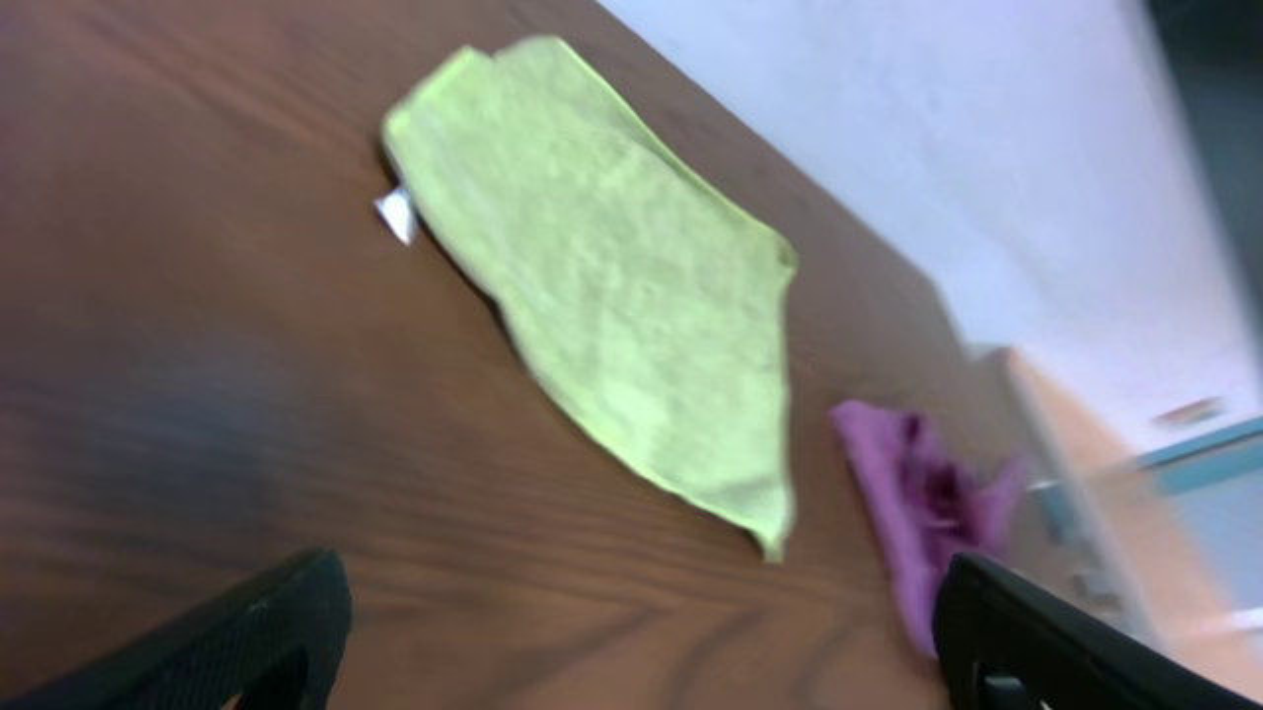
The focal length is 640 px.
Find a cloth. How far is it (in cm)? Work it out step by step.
Position in the image: (634, 275)
Opposite edges: (413, 92), (785, 426)
Span in pixels = √((785 - 413)² + (426 - 92)²) = 500 px
Physical span ≈ 31.2 cm
Depth = focal length × physical span / span in pixels = 640 × 31.2 / 500 = 39.9 cm
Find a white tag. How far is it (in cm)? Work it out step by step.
Position in the image: (397, 210)
Opposite edges: (388, 193), (414, 239)
Span in pixels = √((414 - 388)² + (239 - 193)²) = 53 px
Physical span ≈ 2.3 cm
Depth = focal length × physical span / span in pixels = 640 × 2.3 / 53 = 27.8 cm
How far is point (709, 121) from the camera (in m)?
0.651
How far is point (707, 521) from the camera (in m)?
0.346
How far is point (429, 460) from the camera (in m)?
0.243
